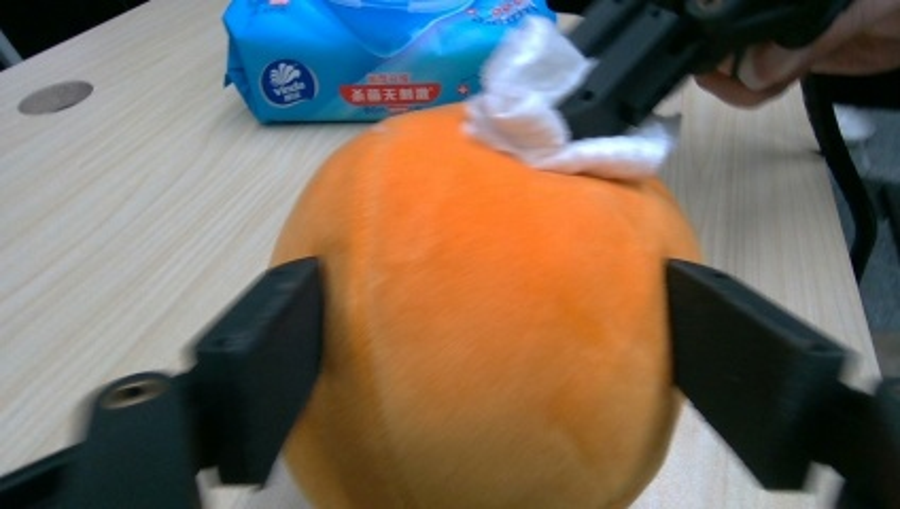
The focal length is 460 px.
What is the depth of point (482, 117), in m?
0.11
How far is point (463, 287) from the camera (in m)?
0.09
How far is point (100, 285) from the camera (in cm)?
22.1
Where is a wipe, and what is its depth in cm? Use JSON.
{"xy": [535, 68], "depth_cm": 10.6}
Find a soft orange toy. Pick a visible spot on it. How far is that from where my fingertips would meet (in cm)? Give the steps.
Where the fingertips would meet: at (489, 285), depth ~ 11.4 cm
Soft orange toy: at (495, 401), depth ~ 8.8 cm
Ahead = object depth - fingertip depth = 8.8 - 11.4 = -2.6 cm
Right of the fingertips ~ -0.1 cm
Down from the fingertips ~ 2.1 cm
Total distance = sqrt(ahead**2 + right**2 + down**2) = sqrt((-2.6)**2 + (-0.1)**2 + 2.1**2) = 3.3 cm
